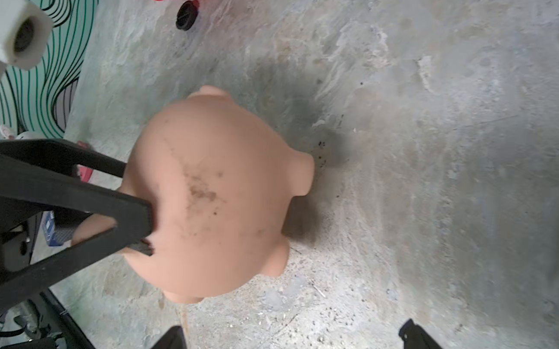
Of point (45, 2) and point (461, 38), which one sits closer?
point (461, 38)

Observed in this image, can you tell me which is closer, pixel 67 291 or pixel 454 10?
pixel 454 10

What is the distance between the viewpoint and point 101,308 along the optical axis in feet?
1.218

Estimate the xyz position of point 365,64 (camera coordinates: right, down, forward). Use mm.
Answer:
(65, -76, 216)

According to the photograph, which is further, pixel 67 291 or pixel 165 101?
pixel 67 291

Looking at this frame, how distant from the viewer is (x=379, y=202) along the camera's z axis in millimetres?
191

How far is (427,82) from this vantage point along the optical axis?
188 mm

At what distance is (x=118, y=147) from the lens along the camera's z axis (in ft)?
1.394

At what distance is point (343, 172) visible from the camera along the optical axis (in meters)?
0.209

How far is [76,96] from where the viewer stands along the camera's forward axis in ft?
1.880

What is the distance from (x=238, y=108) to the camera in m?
0.168

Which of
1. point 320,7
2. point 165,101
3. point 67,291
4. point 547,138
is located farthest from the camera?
point 67,291

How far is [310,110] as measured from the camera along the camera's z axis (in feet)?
0.776

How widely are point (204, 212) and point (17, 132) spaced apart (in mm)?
650

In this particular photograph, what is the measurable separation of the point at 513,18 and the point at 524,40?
0.051 feet

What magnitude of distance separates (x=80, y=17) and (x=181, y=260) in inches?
27.37

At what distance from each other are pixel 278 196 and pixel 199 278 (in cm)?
5.9

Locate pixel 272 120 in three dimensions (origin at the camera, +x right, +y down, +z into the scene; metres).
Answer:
(-0.006, -0.045, 0.259)

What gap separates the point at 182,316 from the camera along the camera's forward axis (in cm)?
27.8

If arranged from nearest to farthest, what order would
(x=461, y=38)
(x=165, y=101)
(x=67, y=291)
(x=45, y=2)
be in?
(x=461, y=38)
(x=165, y=101)
(x=67, y=291)
(x=45, y=2)

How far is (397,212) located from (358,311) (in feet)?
0.211

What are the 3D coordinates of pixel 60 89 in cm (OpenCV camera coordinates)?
(-45.6, -16.5, 61.9)

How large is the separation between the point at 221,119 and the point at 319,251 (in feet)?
0.368
